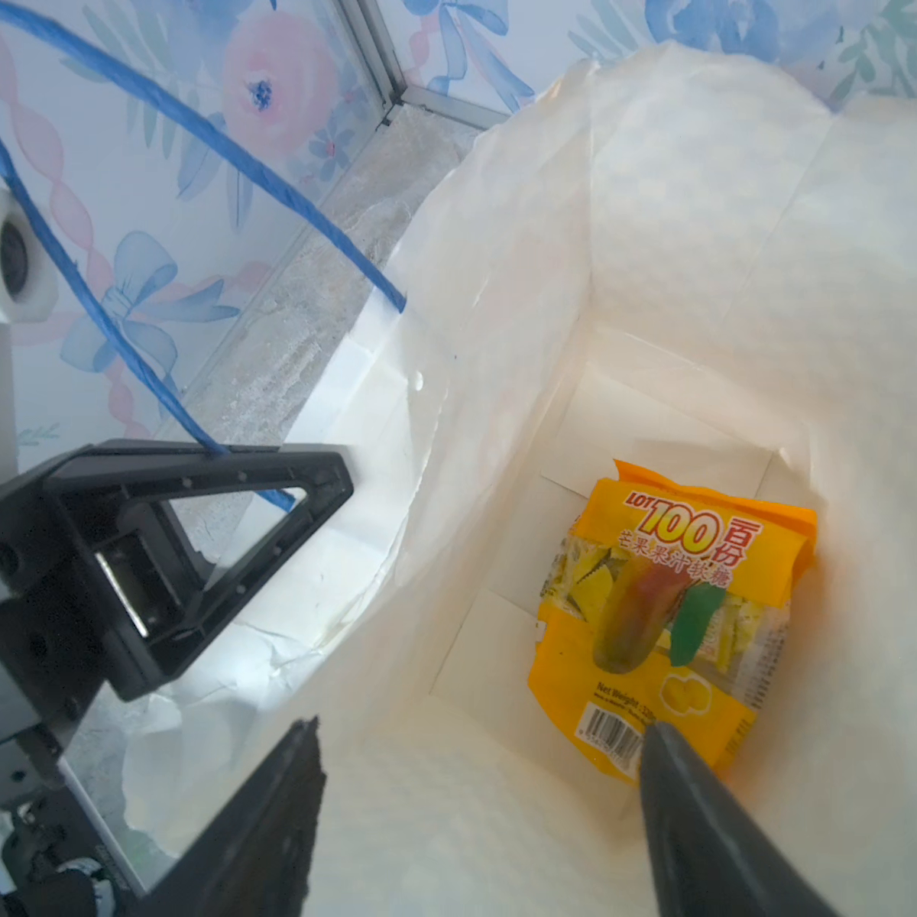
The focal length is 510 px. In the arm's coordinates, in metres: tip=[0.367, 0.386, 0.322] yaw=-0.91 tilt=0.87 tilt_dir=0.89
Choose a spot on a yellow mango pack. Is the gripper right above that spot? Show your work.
Yellow mango pack: pixel (669, 610)
Spot straight below the gripper: (572, 694)
Error right in the picture ≈ 0.062 m
Error up in the picture ≈ 0.044 m
Picture right, in the arm's axes = (cos(yaw), sin(yaw)) = (cos(-0.91), sin(-0.91)) = (0.614, -0.790)
Picture up, in the arm's axes = (-sin(yaw), cos(yaw)) = (0.790, 0.614)
Move = error right × picture right + error up × picture up = 0.062 × (0.614, -0.790) + 0.044 × (0.790, 0.614) = (0.073, -0.022) m
Target = tip + move = (0.367, 0.386) + (0.073, -0.022) = (0.440, 0.364) m
Distance to move = √(0.073² + (-0.022)²) = 0.076 m
Lined up (within 0.02 m)? 0.076 ≥ 0.02, so no
